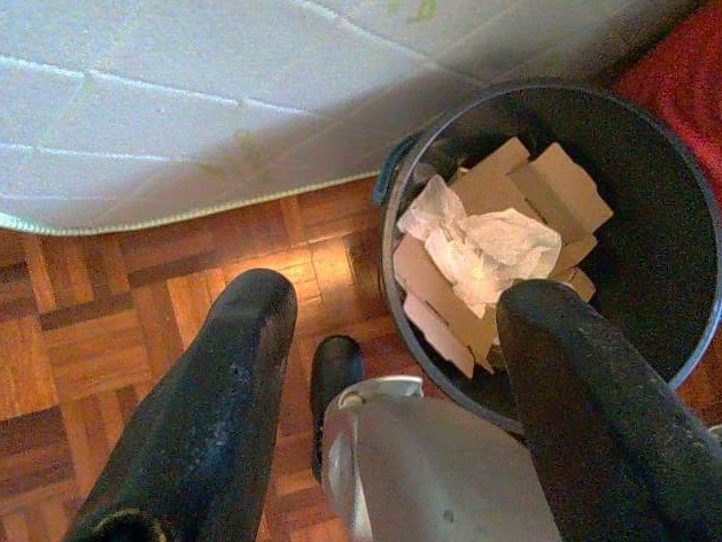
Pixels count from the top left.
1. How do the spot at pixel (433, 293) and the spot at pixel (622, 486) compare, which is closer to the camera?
the spot at pixel (622, 486)
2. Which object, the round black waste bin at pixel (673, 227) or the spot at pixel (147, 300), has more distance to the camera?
the spot at pixel (147, 300)
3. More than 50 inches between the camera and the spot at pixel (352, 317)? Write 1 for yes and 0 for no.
0
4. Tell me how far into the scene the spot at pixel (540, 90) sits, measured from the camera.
16.2 inches
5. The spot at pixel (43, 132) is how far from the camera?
13.3 inches
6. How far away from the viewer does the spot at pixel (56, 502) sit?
24.7 inches
